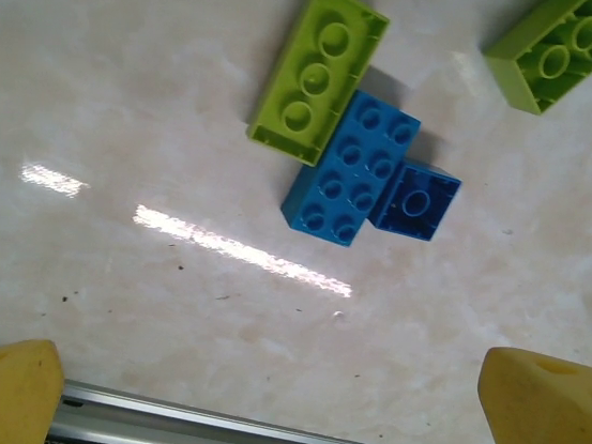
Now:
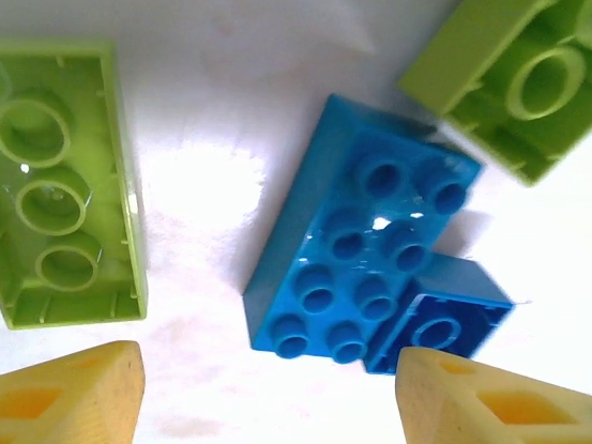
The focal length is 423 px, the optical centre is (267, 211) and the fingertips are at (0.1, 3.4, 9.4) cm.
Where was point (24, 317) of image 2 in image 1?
[258, 134]
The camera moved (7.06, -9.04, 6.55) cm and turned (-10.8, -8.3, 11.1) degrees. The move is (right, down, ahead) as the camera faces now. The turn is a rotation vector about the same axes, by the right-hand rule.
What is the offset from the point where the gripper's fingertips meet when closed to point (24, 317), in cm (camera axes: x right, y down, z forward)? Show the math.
Match in image 1: (258, 134)
Lens distortion: small
Corrected for the turn = (258, 134) rotated by (10.8, 8.3, -11.1) degrees = (297, 45)
Parallax in x = 297 - 24 = 273 px
Pixels from centre = 297 - 267 = 30 px
Depth = (focal length * move right - pixels from centre * move ahead) / parallax = (423 * 7.06 - 30 * 6.55) / 273 = (2986.38 - 196.5) / 273 = 2789.88 / 273 = 10.2 cm
Right of the camera = (x - centre x) * depth / focal length = (24 - 267) * 10.2 / 423 = -5.9 cm
Down from the camera = (y - centre y) * depth / focal length = (317 - 211) * 10.2 / 423 = 2.6 cm
From the fingertips = (right, down, depth) - fingertips = (-5.9, 2.6, 10.2) - (0.1, 3.4, 9.4) = (-6.0, -0.8, 0.8) cm
Would the fingertips close on that exact spot? no
